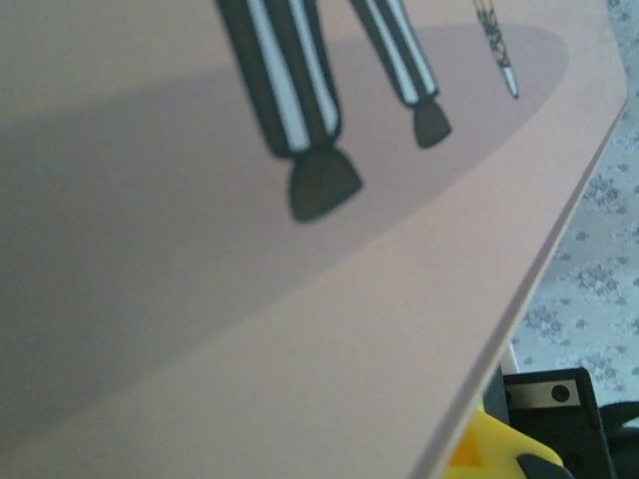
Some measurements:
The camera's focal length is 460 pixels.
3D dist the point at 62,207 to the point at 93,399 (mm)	17
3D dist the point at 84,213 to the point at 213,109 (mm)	19
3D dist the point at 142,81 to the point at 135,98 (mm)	2
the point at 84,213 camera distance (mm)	43
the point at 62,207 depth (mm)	42
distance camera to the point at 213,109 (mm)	53
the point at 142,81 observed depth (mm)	48
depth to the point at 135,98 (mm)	48
